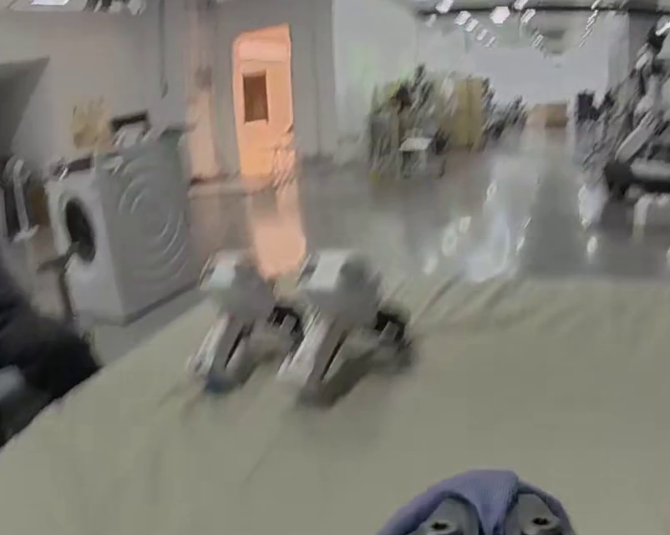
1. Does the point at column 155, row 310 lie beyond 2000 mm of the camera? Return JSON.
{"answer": true}
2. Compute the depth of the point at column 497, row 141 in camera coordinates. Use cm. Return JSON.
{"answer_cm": 636.8}
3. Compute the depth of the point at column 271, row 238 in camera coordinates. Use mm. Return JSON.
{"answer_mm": 3860}
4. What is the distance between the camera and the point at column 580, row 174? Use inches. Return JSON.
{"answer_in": 184.5}
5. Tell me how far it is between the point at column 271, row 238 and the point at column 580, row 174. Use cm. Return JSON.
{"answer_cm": 338.4}
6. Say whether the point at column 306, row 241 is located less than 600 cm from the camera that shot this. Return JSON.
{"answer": true}
